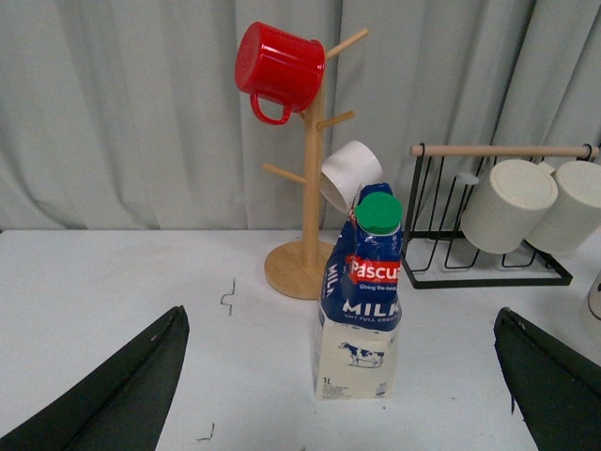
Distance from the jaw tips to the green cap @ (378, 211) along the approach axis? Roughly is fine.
The green cap @ (378, 211) is 0.16 metres ahead.
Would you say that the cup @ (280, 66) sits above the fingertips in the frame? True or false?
True.
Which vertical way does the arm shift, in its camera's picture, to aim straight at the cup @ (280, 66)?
Go up to aim at the cup @ (280, 66).
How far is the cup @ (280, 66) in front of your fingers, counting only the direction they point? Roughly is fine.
Approximately 0.30 metres.
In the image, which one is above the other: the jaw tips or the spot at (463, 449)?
The jaw tips appear above the spot at (463, 449) in the image.
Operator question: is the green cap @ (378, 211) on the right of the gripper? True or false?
true
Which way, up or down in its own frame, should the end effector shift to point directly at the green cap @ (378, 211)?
It's down.
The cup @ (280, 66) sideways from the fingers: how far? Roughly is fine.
Just about 0.03 metres left.
